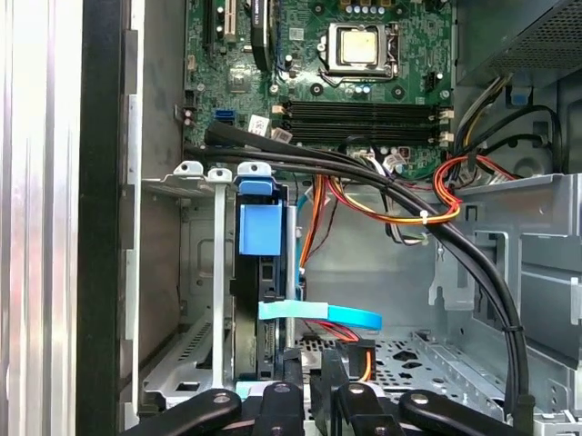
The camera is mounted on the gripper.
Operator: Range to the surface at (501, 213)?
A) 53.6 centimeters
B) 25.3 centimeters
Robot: B
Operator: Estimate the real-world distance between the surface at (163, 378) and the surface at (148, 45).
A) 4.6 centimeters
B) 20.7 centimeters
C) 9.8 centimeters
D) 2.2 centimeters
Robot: B
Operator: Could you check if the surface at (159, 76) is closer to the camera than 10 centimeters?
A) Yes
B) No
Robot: B
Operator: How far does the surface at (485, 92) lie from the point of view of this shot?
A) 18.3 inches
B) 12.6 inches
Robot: B
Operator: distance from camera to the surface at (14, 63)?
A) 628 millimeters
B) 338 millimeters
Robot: B
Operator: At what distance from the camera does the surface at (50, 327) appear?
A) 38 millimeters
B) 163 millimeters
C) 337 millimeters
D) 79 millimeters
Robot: C
